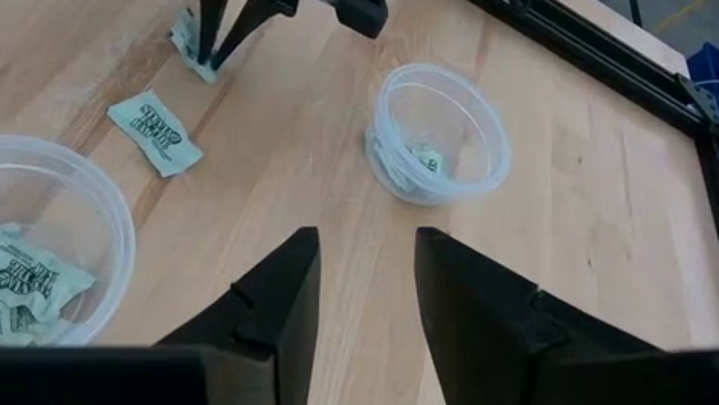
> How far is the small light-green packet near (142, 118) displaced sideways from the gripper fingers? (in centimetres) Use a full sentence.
Measured left/right from the fingertips, the small light-green packet near (142, 118) sits 12.1 cm to the left.
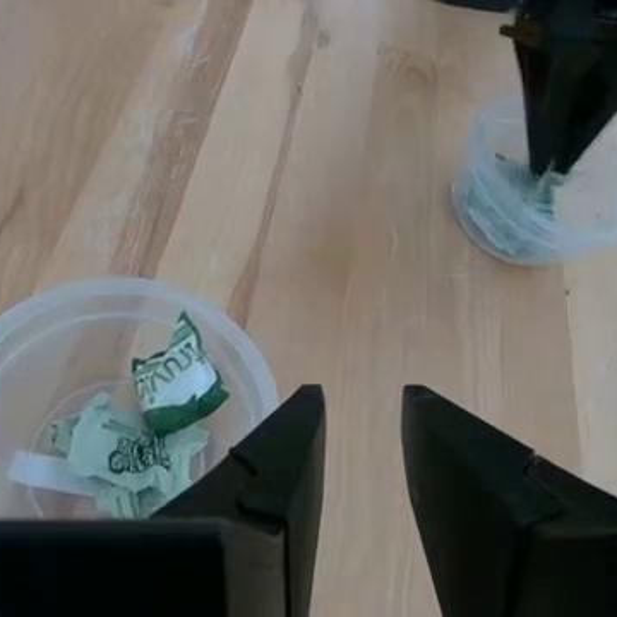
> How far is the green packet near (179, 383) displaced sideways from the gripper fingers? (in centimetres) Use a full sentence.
Measured left/right from the fingertips, the green packet near (179, 383) sits 5.9 cm to the left.
